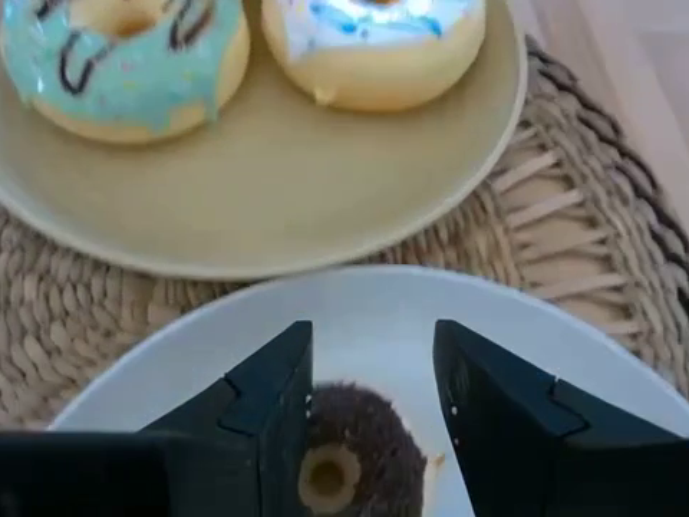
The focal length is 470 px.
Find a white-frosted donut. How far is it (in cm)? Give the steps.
Position in the image: (373, 43)
Opposite edges: (274, 56), (475, 56)
Apparent size = 475 - 274 = 201 px
Real size ~ 7.0 cm
Distance from the camera = focal length * real size / apparent size = 470 * 7.0 / 201 = 16.4 cm
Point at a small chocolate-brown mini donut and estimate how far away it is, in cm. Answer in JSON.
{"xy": [352, 457], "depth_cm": 10.9}
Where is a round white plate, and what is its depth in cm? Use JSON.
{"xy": [560, 359], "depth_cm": 12.7}
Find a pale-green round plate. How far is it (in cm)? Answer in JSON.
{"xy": [244, 201], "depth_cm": 15.9}
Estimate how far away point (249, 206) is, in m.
0.16
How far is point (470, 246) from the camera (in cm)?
16.1
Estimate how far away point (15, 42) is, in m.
0.14
